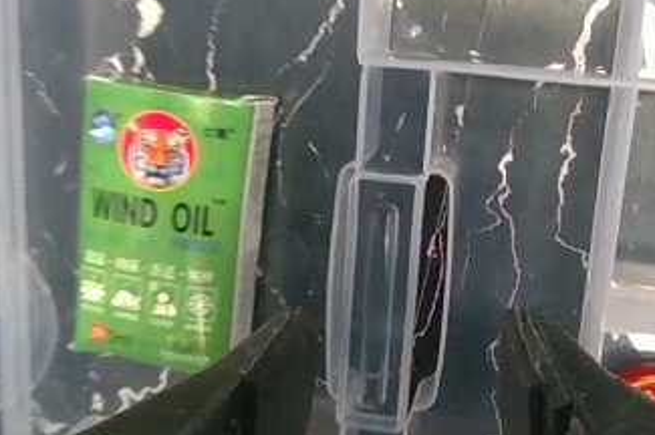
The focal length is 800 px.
Tell me if the green carton is wider than 1 centimeter. (yes/no)

Yes.

Can you tell how far the green carton is from the camera (cm)?

Estimated at 15.3 centimeters.

Whats the length of the green carton
Measure in cm.

Roughly 5.5 centimeters.

